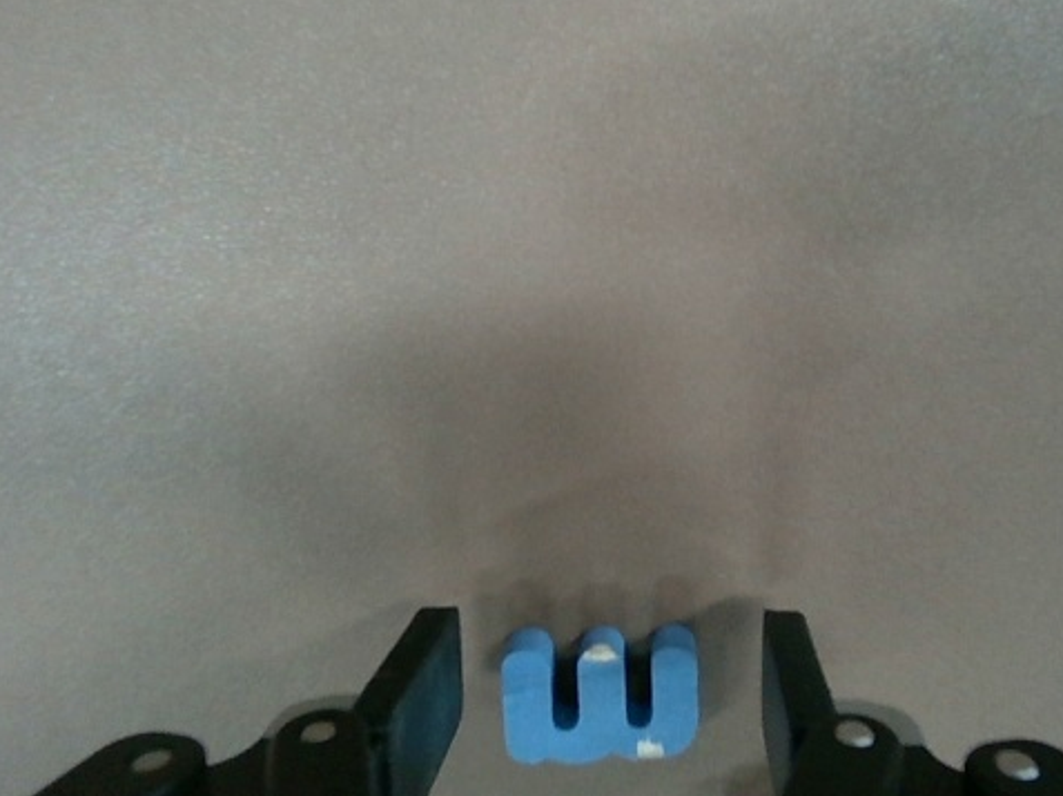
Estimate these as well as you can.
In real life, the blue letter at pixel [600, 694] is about 1.4 in long.
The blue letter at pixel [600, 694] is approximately 1.0 in in width.
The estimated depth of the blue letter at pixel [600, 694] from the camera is 6.3 in.
